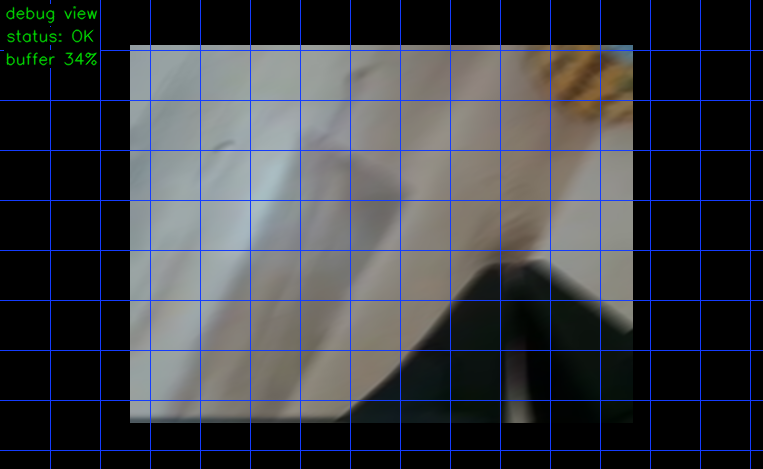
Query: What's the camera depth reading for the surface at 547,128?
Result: 0.205 m
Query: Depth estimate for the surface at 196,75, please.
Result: 0.212 m
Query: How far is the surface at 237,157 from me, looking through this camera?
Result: 0.210 m
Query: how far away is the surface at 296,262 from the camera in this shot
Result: 0.208 m
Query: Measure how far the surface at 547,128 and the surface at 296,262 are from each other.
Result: 0.092 m
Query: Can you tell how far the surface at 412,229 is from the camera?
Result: 0.206 m
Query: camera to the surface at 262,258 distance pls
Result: 0.208 m
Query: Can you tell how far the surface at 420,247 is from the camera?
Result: 0.205 m
